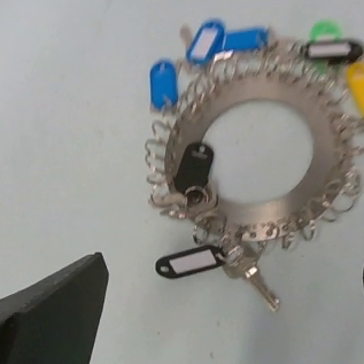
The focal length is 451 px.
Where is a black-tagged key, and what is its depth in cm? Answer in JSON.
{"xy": [191, 263], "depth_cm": 31.4}
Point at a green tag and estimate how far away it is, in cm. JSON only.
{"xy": [325, 30], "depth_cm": 36.8}
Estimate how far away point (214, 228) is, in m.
0.323
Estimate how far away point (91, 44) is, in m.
0.415
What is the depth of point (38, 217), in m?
0.359
